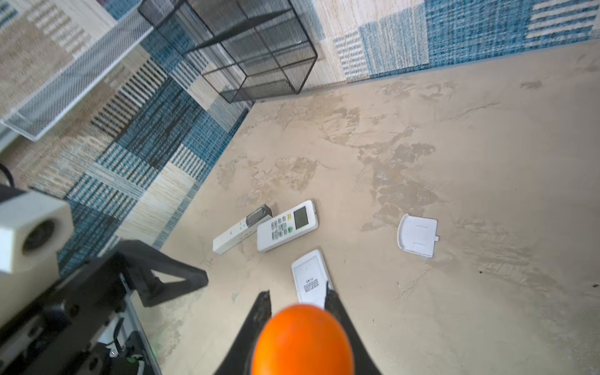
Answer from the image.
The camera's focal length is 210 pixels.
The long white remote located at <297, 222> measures 6 centimeters across.
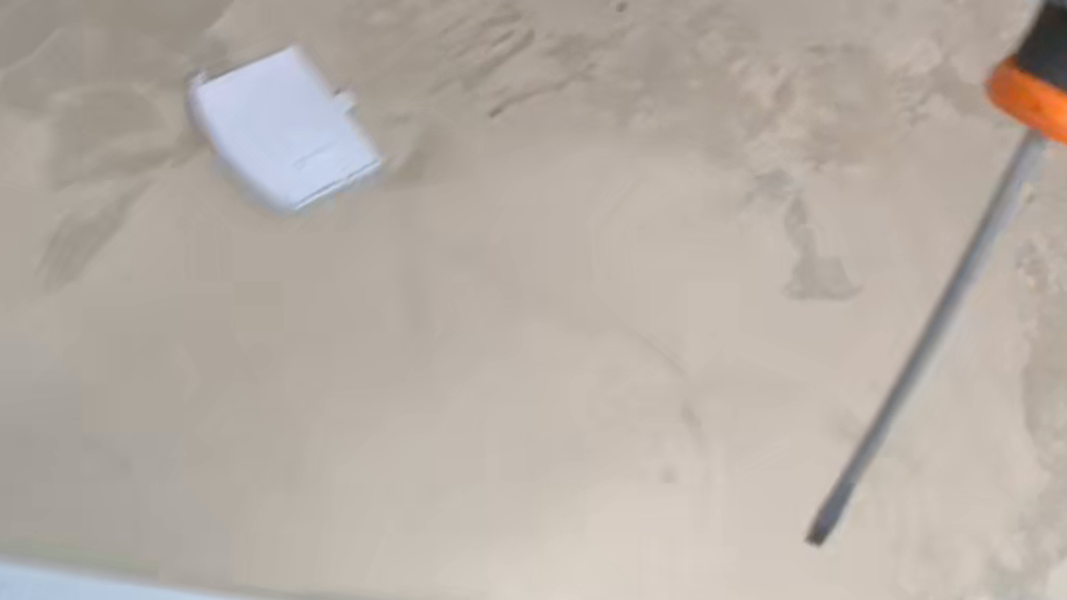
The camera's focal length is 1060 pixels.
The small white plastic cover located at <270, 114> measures 4 centimeters across.
